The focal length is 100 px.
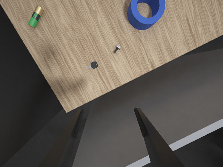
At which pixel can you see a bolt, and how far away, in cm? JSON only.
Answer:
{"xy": [117, 48], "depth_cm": 37.4}

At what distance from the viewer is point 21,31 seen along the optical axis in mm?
346

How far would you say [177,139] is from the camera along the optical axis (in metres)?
0.24

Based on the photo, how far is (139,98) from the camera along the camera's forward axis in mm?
551

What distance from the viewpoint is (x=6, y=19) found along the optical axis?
0.50 meters

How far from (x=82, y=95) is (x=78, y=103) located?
0.04 metres

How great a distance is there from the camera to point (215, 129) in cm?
24.1

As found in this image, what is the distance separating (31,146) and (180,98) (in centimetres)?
153.3

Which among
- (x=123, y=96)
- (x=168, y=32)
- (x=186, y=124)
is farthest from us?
(x=123, y=96)

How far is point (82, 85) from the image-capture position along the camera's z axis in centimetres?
39.0

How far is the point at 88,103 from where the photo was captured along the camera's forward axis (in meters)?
1.10

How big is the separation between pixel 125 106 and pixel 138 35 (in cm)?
34.3

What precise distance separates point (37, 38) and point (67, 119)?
3.166ft

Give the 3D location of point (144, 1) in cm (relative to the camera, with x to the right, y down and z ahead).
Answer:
(11.8, -29.7, 37.0)

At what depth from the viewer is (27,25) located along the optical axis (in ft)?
1.13

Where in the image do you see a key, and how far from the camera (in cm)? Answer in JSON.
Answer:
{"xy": [93, 65], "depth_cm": 38.2}

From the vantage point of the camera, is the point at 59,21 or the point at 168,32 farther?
the point at 168,32

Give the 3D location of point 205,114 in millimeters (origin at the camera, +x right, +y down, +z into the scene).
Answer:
(248, 84, 270)

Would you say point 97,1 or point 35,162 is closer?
point 97,1

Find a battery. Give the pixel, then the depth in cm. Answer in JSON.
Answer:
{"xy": [36, 16], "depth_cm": 32.9}
